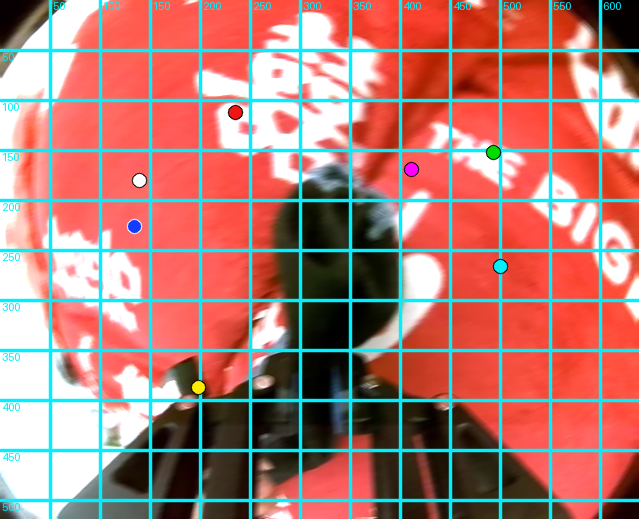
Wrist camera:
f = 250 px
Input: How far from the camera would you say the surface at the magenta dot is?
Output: 21.7 cm
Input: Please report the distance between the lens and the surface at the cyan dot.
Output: 13.0 cm
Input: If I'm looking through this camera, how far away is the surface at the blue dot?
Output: 27.7 cm
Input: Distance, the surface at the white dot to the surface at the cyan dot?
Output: 38.1 cm
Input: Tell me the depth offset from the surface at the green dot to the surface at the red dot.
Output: 5.5 cm
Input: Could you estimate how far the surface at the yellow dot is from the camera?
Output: 17.8 cm
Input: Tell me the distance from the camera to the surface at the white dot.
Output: 23.9 cm
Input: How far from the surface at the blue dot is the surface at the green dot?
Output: 42.7 cm
